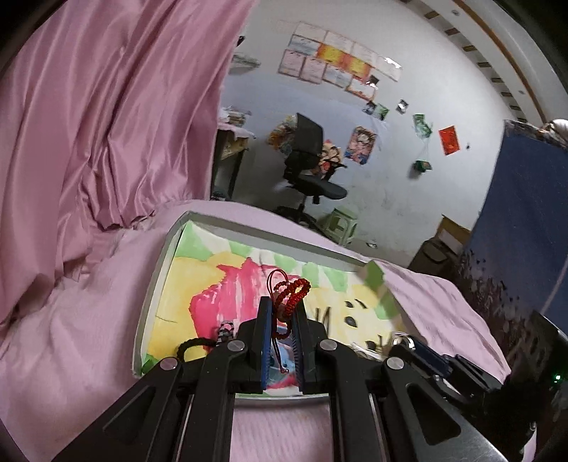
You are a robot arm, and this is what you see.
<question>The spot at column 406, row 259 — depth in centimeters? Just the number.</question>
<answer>251</answer>
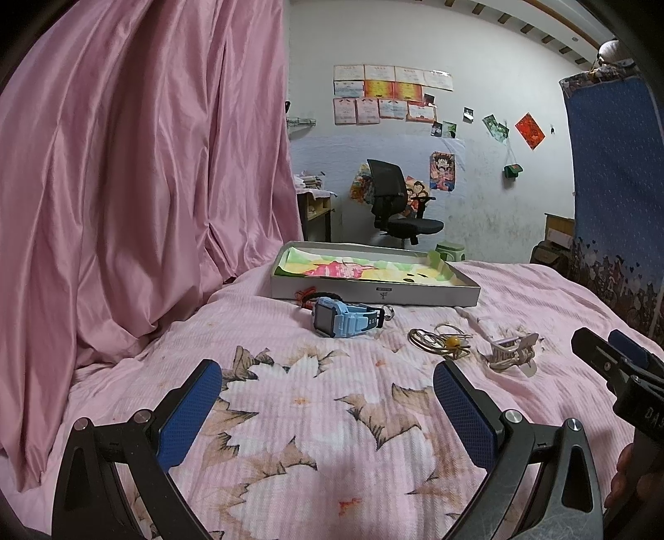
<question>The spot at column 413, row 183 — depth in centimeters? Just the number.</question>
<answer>209</answer>
